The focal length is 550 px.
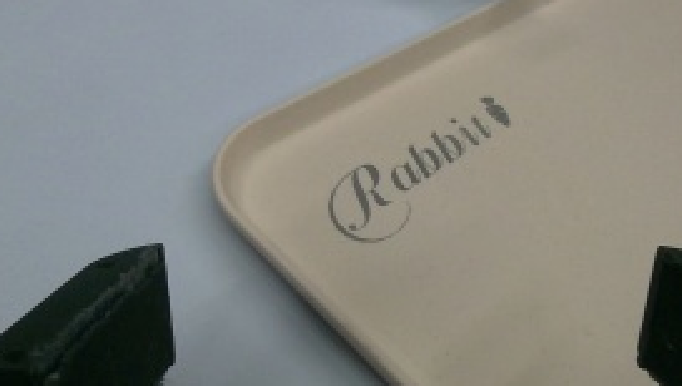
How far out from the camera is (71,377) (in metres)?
0.064

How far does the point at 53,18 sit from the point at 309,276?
7.95 inches

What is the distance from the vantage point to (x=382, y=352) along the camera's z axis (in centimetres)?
15.8

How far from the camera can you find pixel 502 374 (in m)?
0.158

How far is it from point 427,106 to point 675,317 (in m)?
0.169

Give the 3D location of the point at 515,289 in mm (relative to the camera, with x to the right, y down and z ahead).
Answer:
(58, 32, 178)

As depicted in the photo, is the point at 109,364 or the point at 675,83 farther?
the point at 675,83

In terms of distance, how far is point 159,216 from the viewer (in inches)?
7.76

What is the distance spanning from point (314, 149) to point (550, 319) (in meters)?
0.109

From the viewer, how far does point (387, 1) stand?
30.9 centimetres

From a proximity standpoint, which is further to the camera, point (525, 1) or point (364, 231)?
point (525, 1)

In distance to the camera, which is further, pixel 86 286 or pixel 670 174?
pixel 670 174

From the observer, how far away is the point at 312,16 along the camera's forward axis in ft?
0.965

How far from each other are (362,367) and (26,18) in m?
0.244

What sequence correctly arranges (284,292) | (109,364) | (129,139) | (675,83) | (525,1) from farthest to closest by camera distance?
(525,1)
(675,83)
(129,139)
(284,292)
(109,364)

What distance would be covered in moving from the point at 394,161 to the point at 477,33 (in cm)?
10.2

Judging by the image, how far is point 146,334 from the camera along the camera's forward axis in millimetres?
84

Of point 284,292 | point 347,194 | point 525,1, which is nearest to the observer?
point 284,292

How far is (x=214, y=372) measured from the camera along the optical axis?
0.516ft

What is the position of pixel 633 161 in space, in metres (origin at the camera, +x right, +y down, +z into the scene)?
(0.122, -0.013, 0.224)

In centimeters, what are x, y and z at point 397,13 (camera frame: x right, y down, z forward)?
(3.1, -9.6, 30.0)

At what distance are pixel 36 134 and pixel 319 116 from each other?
0.374ft

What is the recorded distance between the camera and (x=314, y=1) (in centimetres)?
30.5
